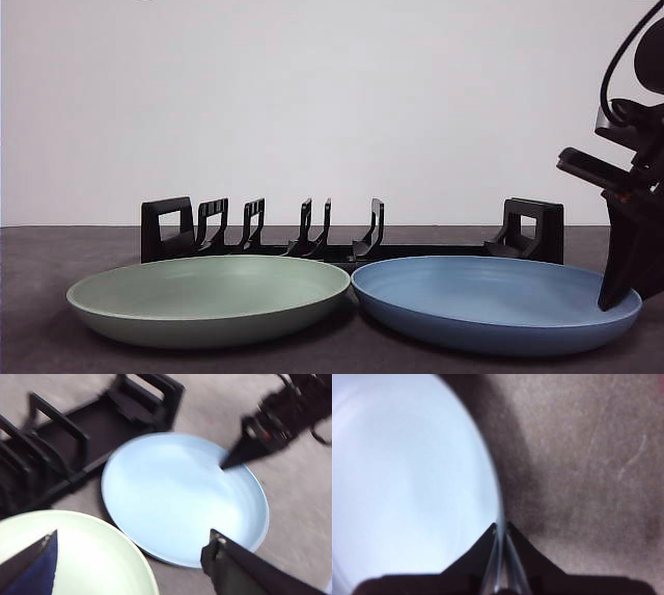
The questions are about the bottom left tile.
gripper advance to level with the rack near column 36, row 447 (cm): 24.9
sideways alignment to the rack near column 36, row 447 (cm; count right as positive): -10.5
